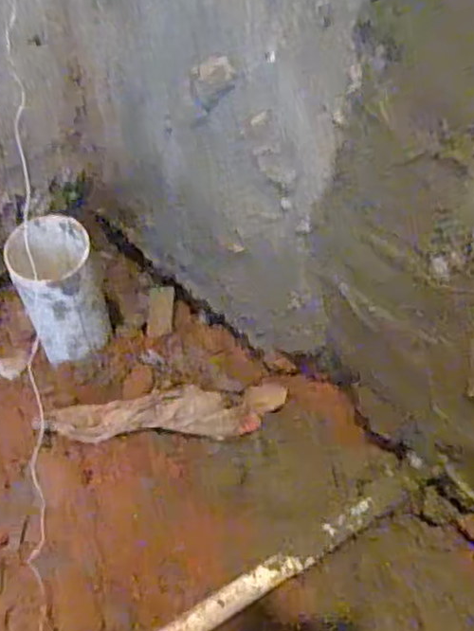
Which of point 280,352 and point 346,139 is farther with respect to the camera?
point 280,352

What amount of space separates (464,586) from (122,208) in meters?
0.592

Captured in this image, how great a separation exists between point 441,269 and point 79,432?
39.7 cm

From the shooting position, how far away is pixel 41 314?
711 mm

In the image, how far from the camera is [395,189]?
520 mm

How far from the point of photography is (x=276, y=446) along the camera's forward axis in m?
0.765

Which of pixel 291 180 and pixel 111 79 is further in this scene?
pixel 111 79

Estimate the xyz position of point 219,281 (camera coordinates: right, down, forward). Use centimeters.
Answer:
(-2.2, -3.9, 79.4)

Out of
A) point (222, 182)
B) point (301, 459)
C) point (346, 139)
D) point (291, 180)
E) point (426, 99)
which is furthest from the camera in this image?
point (301, 459)

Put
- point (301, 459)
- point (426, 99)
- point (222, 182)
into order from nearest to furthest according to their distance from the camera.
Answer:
point (426, 99)
point (222, 182)
point (301, 459)

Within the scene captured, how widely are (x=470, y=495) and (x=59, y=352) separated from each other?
0.467 metres

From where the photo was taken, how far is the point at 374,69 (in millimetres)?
481

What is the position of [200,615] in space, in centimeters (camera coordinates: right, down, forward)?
(-3.4, 28.2, 60.2)

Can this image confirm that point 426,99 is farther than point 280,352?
No

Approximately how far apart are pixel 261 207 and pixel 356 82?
173 mm

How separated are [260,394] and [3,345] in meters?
0.349

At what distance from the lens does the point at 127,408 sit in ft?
2.323

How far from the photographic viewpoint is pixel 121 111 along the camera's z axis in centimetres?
75.8

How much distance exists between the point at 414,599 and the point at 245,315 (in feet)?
1.171

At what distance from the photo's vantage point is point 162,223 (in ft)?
2.668

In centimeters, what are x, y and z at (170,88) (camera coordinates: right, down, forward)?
(-6.6, -22.0, 66.1)

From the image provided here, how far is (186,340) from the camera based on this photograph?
84.2 cm

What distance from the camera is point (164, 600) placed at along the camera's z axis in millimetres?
649
